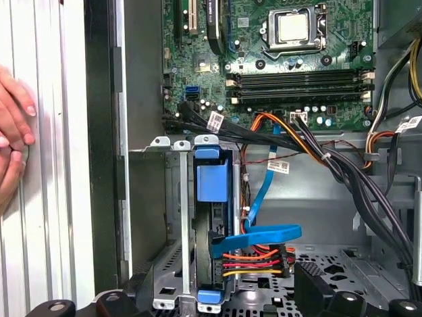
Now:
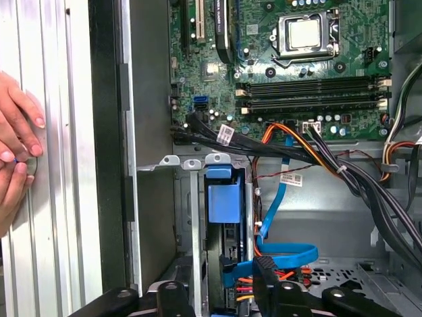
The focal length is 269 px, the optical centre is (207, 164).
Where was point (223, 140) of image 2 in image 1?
[213, 128]
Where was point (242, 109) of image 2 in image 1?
[232, 99]
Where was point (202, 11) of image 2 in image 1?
[195, 3]
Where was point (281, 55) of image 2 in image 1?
[271, 47]
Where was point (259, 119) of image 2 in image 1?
[249, 109]
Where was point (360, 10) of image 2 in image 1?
[347, 6]
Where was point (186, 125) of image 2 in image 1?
[177, 114]
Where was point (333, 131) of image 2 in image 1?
[320, 122]
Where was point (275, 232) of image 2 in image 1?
[263, 220]
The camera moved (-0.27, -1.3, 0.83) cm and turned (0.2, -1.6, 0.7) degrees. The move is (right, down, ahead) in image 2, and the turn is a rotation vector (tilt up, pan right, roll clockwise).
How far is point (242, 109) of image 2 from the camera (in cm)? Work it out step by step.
Same point in image 1: (232, 99)
Lens distortion: small
Without the rotation = (232, 99) rotated by (-0.2, 1.6, -0.7) degrees = (239, 99)
Shift in y = 99 − 109 = -10 px
Pixels from centre = 99 − 164 = -65 px
Depth = (focal length × move down − pixels from centre × move ahead) / shift = (269 × (-1.3) − (-65) × 0.83) / (-10) = (-349.7 − (-53.95)) / (-10) = -295.75 / (-10) = 29.6 cm
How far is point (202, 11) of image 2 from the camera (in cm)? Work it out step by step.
Same point in image 1: (195, 3)
Lens distortion: small
Without the rotation = (195, 3) rotated by (-0.2, 1.6, -0.7) degrees = (201, 5)
Shift in y = 5 − 11 = -6 px, too small to triangulate
Depth ≈ 31.1 cm
